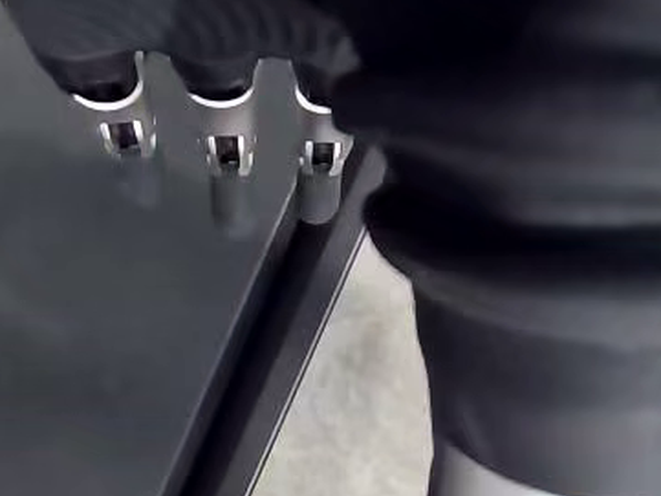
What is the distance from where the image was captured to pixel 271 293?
237 millimetres

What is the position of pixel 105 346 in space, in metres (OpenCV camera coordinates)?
(-0.114, 0.050, 0.271)

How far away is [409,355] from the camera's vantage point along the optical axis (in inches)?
8.02

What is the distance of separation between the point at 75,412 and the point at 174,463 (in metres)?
0.070

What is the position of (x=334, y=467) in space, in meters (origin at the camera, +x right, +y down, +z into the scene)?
(0.001, 0.084, 0.204)

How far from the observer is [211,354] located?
24.0 cm

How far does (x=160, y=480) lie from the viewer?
236mm

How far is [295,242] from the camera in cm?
23.8

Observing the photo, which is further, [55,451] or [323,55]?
[55,451]

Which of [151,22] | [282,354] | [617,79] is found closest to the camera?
[617,79]

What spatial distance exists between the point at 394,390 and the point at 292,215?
88 millimetres

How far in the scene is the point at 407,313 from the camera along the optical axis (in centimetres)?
20.8

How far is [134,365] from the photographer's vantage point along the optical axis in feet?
0.850

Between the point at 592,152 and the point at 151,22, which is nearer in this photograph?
the point at 592,152

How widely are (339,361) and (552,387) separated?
0.166 m

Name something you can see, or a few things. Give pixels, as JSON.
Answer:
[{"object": "dark cabinet", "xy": [52, 379]}]

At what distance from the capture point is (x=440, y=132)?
52mm
